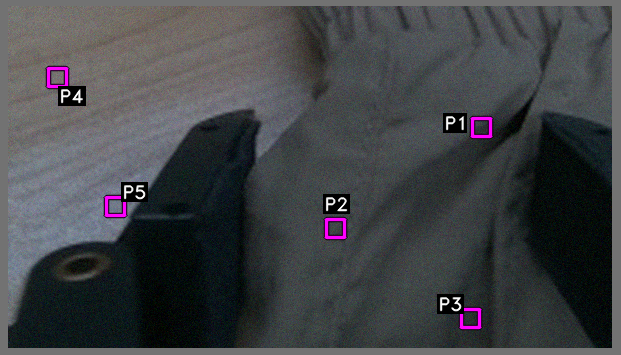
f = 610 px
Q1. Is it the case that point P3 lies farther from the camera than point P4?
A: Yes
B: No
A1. B

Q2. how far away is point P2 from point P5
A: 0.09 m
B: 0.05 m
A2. B

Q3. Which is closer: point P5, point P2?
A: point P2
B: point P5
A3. A

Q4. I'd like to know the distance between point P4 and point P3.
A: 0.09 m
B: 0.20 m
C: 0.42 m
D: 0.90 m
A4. A

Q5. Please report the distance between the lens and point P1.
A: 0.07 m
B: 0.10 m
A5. B

